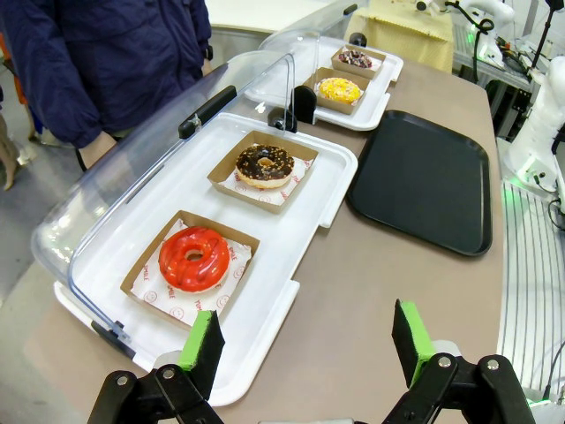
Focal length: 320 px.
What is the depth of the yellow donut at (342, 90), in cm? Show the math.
Physical size ≈ 9.4 cm
Edge pixels: (319, 84), (360, 94)
Apparent size = √((360 - 319)² + (94 - 84)²) = 42 px
Depth = focal length · physical size / apparent size = 320 · 9.4 / 42 = 71.6 cm
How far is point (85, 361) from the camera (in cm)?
33.2
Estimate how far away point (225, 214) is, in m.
0.48
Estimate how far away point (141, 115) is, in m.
0.61
